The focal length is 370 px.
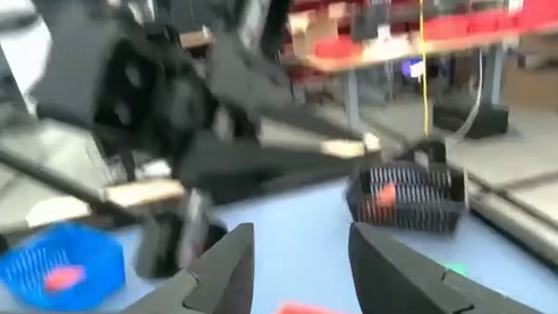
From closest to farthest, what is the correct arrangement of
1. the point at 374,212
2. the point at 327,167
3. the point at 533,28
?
1. the point at 327,167
2. the point at 374,212
3. the point at 533,28

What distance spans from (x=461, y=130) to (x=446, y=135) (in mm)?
130

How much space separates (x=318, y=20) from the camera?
2531 mm

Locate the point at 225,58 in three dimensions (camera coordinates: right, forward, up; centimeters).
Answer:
(-2.6, 17.9, 4.8)

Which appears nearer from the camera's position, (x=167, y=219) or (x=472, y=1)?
(x=167, y=219)

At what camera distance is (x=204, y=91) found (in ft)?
0.646

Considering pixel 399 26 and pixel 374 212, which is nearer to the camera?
pixel 374 212

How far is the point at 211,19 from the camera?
0.209 metres

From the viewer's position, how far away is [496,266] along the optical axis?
0.411m

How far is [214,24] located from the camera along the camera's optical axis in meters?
0.203

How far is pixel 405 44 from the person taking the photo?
2541 mm

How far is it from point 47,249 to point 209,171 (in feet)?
1.499

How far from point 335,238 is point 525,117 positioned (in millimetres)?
3205

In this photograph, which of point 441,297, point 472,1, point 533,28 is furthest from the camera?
point 472,1

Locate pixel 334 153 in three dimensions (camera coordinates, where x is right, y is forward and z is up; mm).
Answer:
(24, 162, 1)

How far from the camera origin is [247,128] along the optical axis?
0.218m

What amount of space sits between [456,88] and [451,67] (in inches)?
8.40

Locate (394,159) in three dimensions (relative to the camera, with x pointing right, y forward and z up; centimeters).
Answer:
(20.5, 66.4, -0.5)

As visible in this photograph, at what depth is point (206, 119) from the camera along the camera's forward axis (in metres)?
0.198

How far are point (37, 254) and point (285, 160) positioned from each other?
48.9 centimetres

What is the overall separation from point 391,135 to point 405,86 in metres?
1.216

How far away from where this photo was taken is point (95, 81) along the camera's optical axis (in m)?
0.153

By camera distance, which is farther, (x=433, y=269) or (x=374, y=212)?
(x=374, y=212)
